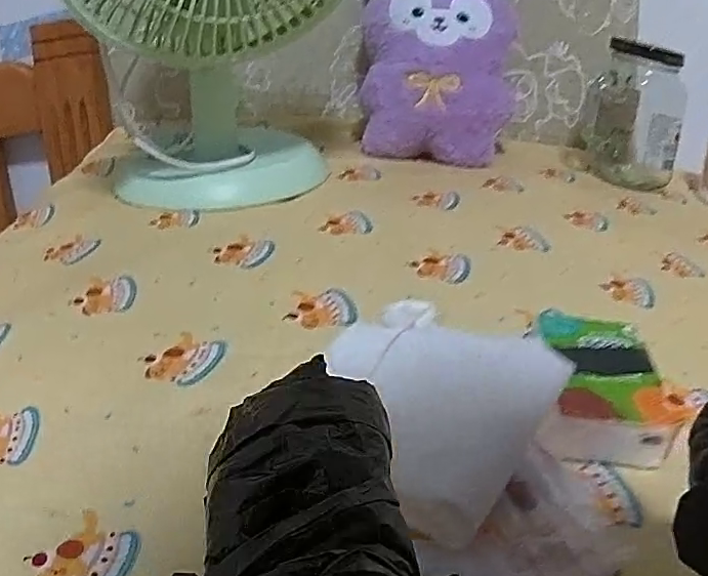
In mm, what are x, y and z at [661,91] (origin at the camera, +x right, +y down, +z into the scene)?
(279, -193, 516)

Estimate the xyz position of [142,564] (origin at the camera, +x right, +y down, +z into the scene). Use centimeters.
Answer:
(-6.7, 8.5, 17.7)

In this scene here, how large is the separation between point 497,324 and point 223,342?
5.34 inches

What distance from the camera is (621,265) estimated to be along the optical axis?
395 mm

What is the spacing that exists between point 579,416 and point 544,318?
2.55 inches

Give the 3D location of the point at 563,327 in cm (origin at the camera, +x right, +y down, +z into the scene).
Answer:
(9.2, 1.5, 26.9)

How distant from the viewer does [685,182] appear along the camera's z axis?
2.033ft

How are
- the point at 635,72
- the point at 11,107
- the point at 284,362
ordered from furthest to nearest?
the point at 11,107 > the point at 635,72 > the point at 284,362

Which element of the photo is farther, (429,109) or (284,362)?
(429,109)

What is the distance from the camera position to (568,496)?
0.17m

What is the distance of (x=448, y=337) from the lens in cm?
20.6

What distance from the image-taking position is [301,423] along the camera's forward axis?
124mm

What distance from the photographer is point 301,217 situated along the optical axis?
42.9 cm

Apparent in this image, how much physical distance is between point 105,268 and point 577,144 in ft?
1.70

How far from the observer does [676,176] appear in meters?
0.63

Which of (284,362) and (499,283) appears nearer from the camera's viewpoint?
(284,362)

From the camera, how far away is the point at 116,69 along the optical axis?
624mm

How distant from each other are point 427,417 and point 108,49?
59.2cm

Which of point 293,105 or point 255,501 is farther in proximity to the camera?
point 293,105

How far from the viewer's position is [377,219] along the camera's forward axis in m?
0.43

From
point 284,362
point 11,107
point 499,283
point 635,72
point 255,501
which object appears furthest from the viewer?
point 11,107

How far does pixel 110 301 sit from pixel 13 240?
139 mm

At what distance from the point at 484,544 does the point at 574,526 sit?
0.092ft
